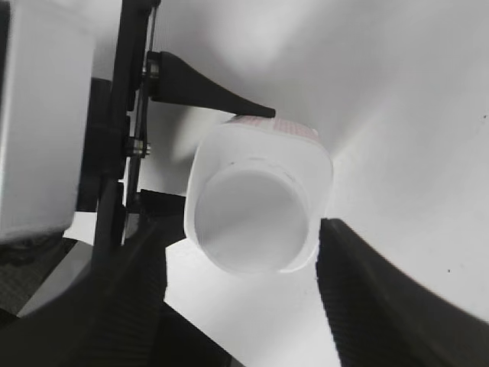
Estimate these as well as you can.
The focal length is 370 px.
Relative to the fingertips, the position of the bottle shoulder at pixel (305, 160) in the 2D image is higher.
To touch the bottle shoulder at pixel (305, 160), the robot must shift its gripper 25 millimetres to the right, 17 millimetres up and 32 millimetres forward.
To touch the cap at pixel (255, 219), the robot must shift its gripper 4 millimetres to the right, 7 millimetres up and 6 millimetres forward.
